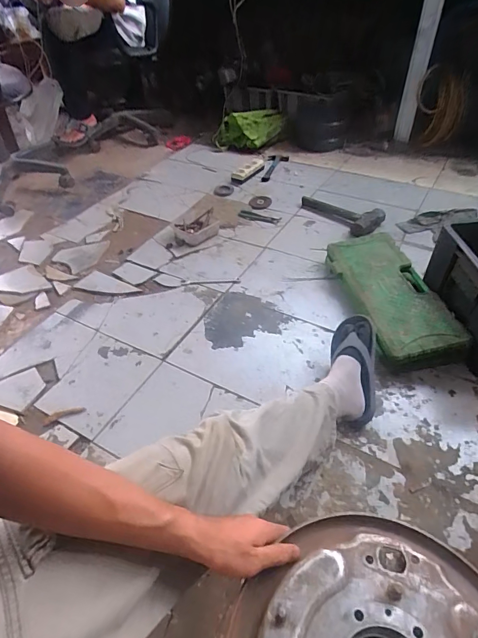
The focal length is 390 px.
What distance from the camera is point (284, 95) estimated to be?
5.991 ft

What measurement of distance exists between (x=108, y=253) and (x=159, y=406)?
680 millimetres

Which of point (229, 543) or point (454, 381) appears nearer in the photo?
point (229, 543)

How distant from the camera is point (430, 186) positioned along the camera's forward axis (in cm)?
158.7

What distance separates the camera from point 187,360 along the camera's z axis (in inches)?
39.51

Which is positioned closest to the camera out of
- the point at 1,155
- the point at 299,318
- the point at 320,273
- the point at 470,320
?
the point at 470,320

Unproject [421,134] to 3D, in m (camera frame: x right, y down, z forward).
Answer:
(0.831, -0.838, 1.775)

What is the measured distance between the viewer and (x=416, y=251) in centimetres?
132.0

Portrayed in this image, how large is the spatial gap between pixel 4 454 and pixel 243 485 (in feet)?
1.019

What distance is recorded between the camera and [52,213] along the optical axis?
1.564m

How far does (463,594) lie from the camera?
1.347ft

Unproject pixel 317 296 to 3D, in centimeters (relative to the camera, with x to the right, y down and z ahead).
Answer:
(23.1, -6.6, 115.2)

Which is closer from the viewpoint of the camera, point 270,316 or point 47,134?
point 270,316

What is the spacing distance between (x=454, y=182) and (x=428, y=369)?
39.81 inches

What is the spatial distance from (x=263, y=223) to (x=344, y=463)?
941 mm

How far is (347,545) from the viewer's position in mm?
444

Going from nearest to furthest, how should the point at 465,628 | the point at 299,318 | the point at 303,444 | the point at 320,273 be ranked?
the point at 465,628
the point at 303,444
the point at 299,318
the point at 320,273

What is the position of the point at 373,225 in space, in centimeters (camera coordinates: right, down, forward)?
(46.6, -32.6, 135.4)

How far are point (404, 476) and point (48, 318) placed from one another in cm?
98.2

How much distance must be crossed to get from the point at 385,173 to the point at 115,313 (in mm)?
1293

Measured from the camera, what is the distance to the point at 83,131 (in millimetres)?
1786

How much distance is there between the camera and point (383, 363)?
944 millimetres
